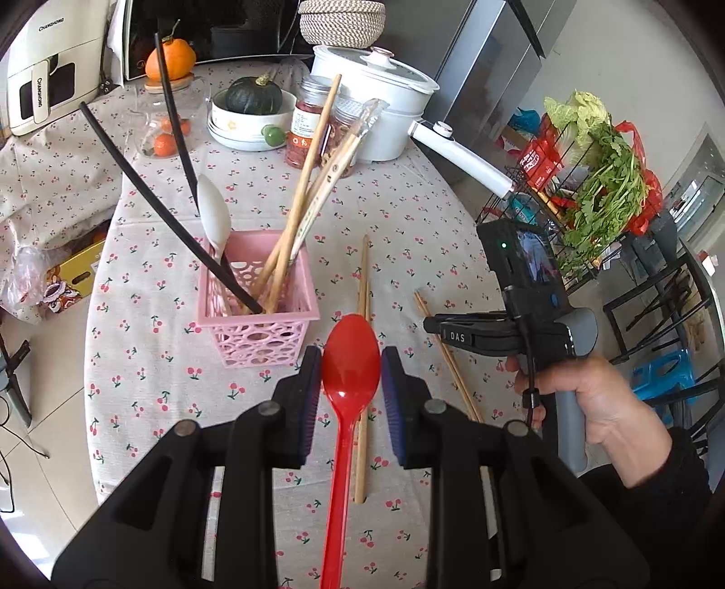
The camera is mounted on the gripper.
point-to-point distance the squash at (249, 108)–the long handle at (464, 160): 36 cm.
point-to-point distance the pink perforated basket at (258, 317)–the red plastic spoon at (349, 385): 8 cm.
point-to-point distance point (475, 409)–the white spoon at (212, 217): 30 cm.
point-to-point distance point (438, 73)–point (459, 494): 76 cm.
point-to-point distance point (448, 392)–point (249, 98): 49 cm.
